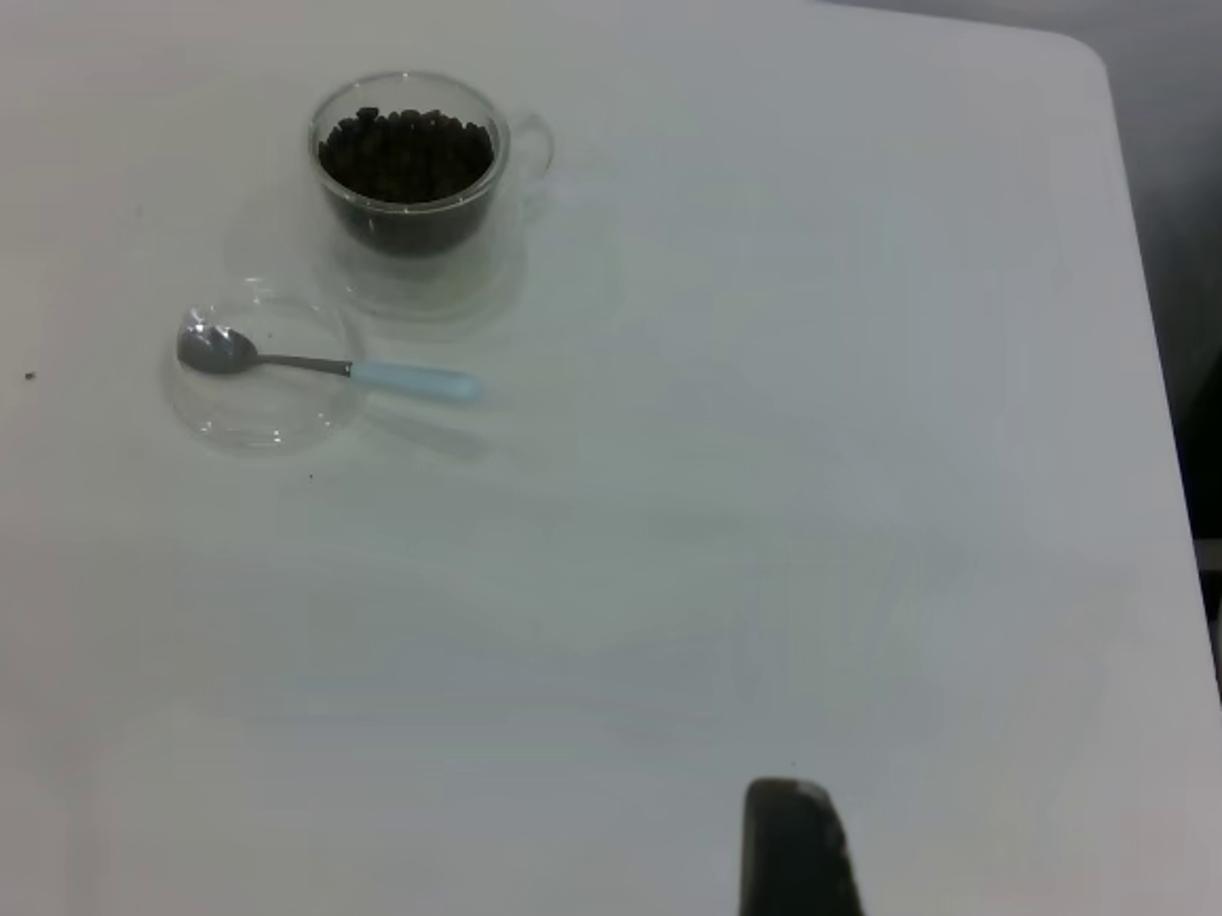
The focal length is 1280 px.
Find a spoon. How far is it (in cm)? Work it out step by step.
Position in the image: (220, 349)
Opposite edges: (179, 337), (463, 402)
Apparent span = √((463 − 179)² + (402 − 337)²) = 291 px
Physical span ≈ 12.7 cm
Distance from the camera = focal length × physical span / apparent span = 1280 × 12.7 / 291 = 55.9 cm
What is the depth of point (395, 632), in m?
0.505
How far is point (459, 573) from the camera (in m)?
0.522
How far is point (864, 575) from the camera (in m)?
0.531
